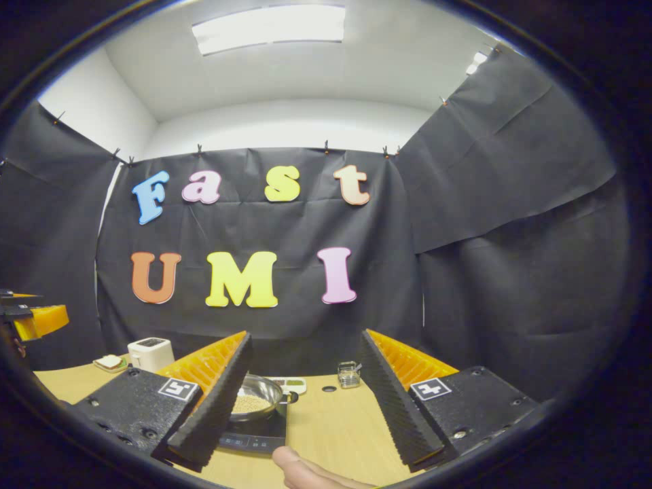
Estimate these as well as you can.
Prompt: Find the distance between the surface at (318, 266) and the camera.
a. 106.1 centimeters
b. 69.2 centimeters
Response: a

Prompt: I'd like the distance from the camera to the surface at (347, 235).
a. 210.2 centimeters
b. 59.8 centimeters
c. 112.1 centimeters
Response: c

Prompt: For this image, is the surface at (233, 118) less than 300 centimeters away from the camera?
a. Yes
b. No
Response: a

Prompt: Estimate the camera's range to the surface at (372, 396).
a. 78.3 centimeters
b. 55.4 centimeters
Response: b

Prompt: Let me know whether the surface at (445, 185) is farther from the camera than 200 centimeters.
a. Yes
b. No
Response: b

